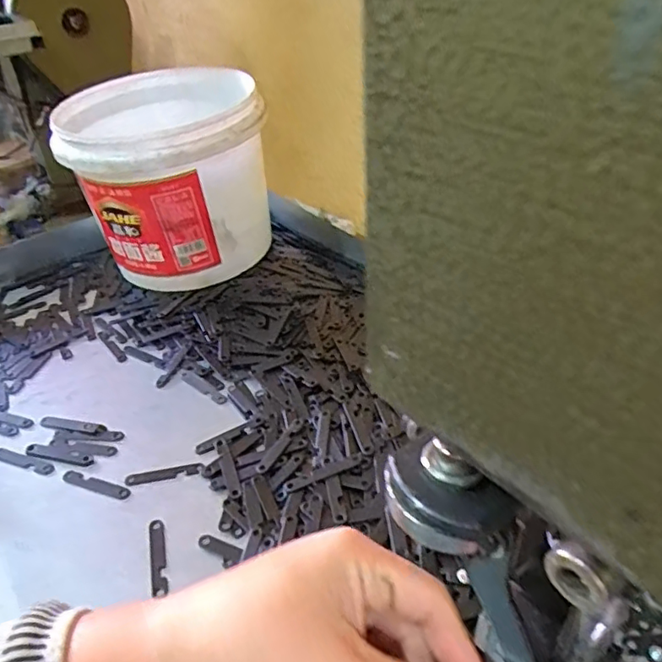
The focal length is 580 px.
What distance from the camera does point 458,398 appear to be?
86mm

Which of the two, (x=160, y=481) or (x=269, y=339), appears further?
(x=269, y=339)

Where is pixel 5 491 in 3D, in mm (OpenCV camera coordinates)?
(-216, 107, 387)

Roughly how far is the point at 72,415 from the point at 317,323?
205 mm

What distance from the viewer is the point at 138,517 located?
36.5 centimetres

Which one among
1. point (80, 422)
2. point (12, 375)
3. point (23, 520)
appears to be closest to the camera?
point (23, 520)

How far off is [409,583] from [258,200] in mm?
392

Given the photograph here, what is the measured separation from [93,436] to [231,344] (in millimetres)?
129

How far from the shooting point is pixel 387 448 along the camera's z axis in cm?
38.5

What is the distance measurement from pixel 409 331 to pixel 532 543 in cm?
12.3

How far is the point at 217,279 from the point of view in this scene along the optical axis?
0.564 m

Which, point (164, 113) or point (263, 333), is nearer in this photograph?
point (263, 333)

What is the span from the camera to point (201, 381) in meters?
0.464

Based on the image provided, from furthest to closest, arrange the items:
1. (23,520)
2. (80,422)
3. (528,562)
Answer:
1. (80,422)
2. (23,520)
3. (528,562)

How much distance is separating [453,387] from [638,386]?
28 millimetres

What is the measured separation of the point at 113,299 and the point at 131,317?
1.64 inches

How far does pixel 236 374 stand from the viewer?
466mm

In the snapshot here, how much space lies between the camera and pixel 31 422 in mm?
435

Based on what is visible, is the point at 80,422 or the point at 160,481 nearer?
the point at 160,481

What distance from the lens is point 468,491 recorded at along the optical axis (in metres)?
0.120

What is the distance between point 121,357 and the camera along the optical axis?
1.629 feet

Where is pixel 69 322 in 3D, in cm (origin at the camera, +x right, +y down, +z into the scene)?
(-24.2, -0.8, 54.0)

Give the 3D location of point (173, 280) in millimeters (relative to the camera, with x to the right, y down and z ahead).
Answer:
(-149, -48, 552)
